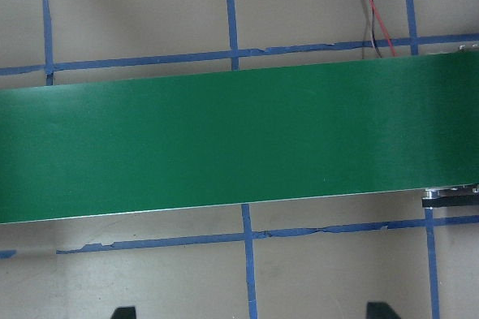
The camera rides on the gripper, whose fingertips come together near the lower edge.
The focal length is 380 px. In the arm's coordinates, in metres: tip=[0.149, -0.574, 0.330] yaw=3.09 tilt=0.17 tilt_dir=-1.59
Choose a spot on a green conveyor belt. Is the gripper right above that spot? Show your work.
Green conveyor belt: pixel (219, 152)
Where the gripper would land: (233, 239)
Gap right in the image: about -0.015 m
Gap up in the image: about 0.103 m
Image right, in the arm's axes = (cos(yaw), sin(yaw)) = (cos(3.09), sin(3.09)) = (-0.999, 0.052)
Image up, in the arm's axes = (-sin(yaw), cos(yaw)) = (-0.052, -0.999)
Move = gap right * image right + gap up * image up = -0.015 * (-0.999, 0.052) + 0.103 * (-0.052, -0.999) = (0.010, -0.104) m
Goal = tip + move = (0.149, -0.574) + (0.010, -0.104) = (0.159, -0.678) m
Distance to move = sqrt(0.010^2 + (-0.104)^2) = 0.104 m
Lined up (within 0.02 m)? 0.104 >= 0.02, so no
